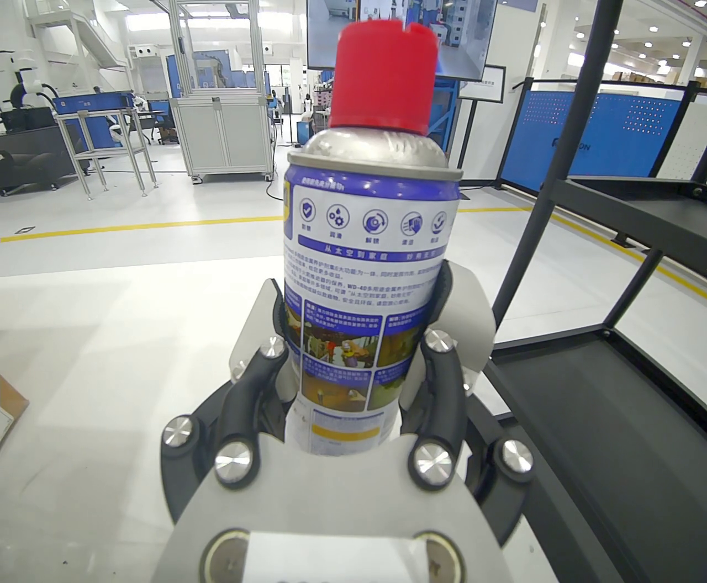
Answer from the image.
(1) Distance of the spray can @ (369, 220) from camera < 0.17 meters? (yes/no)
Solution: Yes.
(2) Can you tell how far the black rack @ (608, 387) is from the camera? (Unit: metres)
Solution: ~0.463 meters.
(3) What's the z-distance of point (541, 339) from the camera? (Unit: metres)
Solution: ~0.540 meters.
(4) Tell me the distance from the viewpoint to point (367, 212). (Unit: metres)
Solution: ~0.071 meters.
